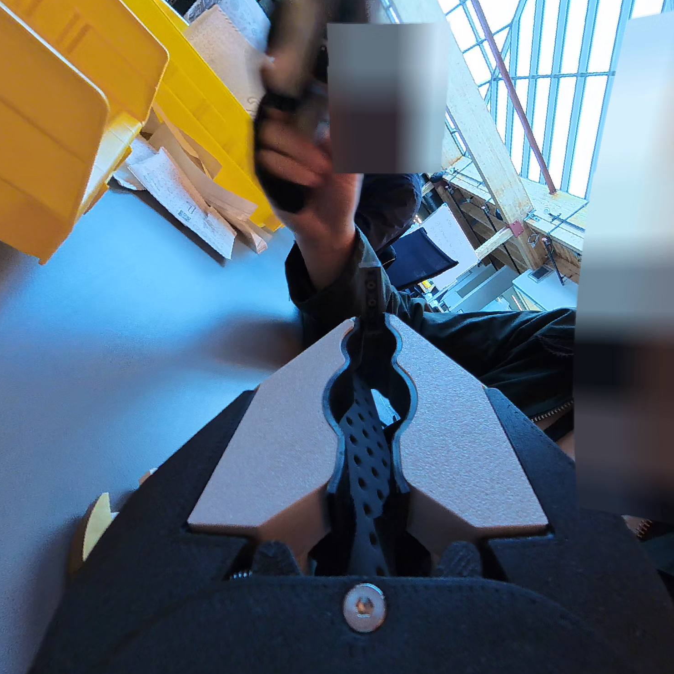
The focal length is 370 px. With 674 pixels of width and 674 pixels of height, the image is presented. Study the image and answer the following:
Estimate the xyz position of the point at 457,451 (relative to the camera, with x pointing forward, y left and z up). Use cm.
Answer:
(7.4, -2.6, -2.4)

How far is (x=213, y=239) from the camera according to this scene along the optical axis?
39.6cm

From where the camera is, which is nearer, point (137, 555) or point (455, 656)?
point (455, 656)

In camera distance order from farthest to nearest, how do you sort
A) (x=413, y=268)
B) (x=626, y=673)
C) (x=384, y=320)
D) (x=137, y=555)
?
(x=413, y=268), (x=384, y=320), (x=137, y=555), (x=626, y=673)

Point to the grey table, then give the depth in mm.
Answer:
[81, 364], 185 mm

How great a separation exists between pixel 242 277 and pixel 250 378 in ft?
0.511

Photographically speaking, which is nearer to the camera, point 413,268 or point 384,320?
point 384,320

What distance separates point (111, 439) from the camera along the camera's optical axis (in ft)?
0.561

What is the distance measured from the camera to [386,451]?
345 mm

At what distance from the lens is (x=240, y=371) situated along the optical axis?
0.284 metres

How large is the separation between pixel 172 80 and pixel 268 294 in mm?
267

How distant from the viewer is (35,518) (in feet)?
0.431

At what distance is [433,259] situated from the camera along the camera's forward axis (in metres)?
1.407

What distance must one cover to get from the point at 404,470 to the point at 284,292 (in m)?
0.427

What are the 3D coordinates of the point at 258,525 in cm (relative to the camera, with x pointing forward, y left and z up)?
(6.5, 1.3, -3.3)

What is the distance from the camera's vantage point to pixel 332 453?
0.254 feet

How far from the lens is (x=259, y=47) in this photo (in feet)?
4.449

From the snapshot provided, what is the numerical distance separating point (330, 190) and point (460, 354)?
0.273 metres
